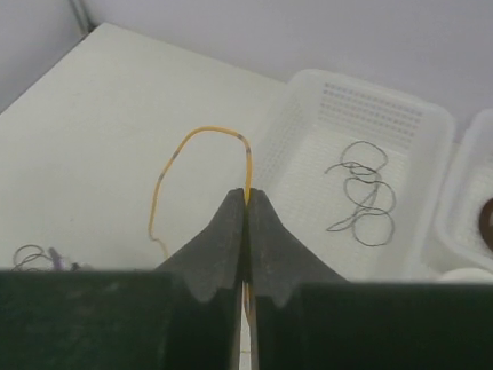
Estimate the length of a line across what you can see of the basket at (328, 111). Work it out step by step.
True size ≈ 26.5 cm
Edge pixels: (253, 149), (435, 203)
Size in the image = √((435 - 253)² + (203 - 149)²) = 190 px
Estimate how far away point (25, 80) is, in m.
0.976
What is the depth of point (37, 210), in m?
0.737
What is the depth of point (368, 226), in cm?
68.1
